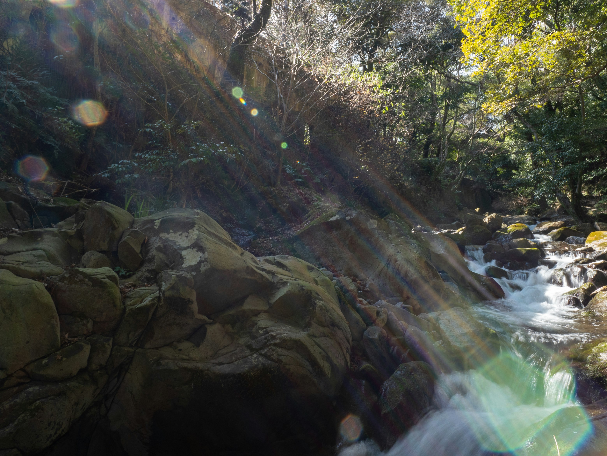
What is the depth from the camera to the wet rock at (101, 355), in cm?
346.1
